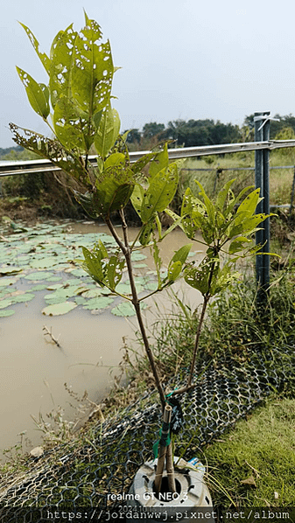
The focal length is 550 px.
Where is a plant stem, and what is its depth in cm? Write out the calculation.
Position in the image: (136, 299)
Endpoints: (120, 212), (164, 407)
Apparent span = √((164 - 120)² + (407 - 212)²) = 200 px
True span ≈ 40.0 cm
Depth = focal length × true span / apparent span = 550 × 40.0 / 200 = 110.0 cm
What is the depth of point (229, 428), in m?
1.552
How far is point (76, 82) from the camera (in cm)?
97.5
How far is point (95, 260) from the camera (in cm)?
110.9
